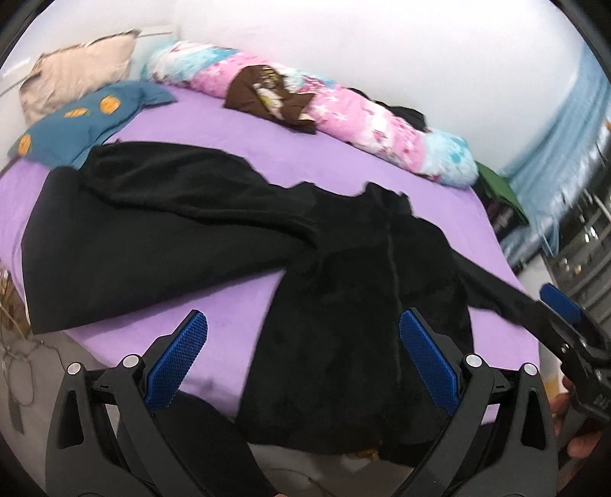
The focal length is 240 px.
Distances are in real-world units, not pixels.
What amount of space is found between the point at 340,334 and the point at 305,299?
3.55 inches

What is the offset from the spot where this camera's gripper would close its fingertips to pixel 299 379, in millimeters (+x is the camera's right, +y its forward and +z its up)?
(-5, 207, -175)

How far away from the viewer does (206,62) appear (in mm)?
809

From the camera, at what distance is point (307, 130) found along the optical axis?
0.891 m

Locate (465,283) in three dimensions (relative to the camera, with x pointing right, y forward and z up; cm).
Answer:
(49.1, 58.5, -10.7)

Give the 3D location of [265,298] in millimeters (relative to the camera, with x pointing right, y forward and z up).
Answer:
(-65, 406, -88)

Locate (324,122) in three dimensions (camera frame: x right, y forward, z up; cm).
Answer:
(9.6, 91.9, 54.3)

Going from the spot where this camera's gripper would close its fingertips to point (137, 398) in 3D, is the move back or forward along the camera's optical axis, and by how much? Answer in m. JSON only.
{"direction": "back", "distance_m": 0.082}

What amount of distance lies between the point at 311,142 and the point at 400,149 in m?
0.422

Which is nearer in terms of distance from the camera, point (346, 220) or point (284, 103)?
point (346, 220)

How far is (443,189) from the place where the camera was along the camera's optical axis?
3.279 ft

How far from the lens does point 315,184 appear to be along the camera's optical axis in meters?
0.691

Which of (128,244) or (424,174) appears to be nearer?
(128,244)

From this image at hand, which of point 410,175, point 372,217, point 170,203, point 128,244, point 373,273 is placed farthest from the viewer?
point 410,175

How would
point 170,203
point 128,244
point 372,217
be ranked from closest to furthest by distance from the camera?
point 128,244 → point 170,203 → point 372,217

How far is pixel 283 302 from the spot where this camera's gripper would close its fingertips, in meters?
0.282

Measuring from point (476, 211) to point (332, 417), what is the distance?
3.688ft

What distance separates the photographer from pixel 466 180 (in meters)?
0.972

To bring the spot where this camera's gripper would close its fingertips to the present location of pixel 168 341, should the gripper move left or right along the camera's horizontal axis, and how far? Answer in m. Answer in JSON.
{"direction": "left", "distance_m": 0.056}

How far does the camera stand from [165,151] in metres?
0.400

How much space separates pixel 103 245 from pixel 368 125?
3.460 feet

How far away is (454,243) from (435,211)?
0.553 feet

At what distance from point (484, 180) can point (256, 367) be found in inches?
57.13

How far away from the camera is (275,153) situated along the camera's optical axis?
732 millimetres

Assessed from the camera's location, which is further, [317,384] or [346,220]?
[346,220]

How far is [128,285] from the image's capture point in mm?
279

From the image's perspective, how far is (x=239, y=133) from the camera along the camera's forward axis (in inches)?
29.56
